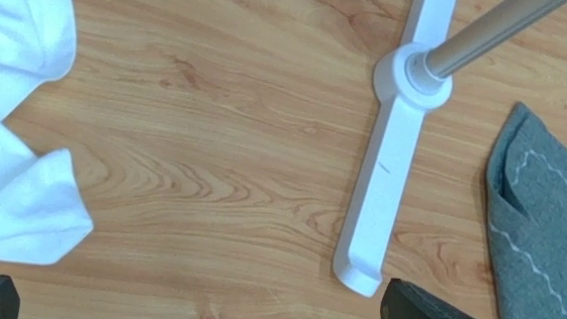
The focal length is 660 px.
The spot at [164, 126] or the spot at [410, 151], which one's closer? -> That's the spot at [164, 126].
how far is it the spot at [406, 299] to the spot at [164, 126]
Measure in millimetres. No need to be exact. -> Close to 339 millimeters.
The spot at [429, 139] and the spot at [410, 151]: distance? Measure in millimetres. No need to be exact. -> About 46 millimeters apart.
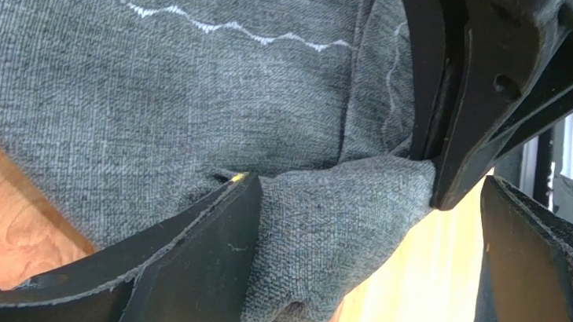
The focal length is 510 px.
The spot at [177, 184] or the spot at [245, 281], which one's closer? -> That's the spot at [245, 281].
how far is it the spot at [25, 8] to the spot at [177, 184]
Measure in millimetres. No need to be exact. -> Close to 66 millimeters.
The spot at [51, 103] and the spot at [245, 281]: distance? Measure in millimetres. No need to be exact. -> About 75 millimeters apart.
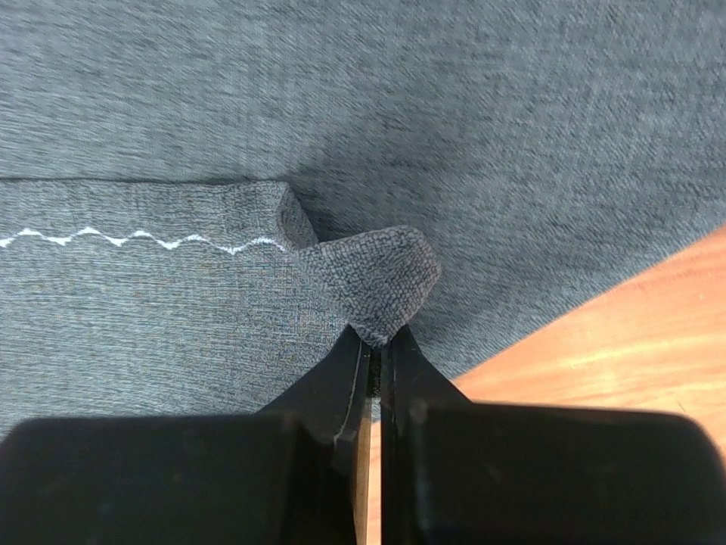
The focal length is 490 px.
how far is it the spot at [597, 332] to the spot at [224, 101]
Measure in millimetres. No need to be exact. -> Close to 148 millimeters.
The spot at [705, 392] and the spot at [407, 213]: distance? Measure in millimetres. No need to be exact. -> About 126 millimeters apart.
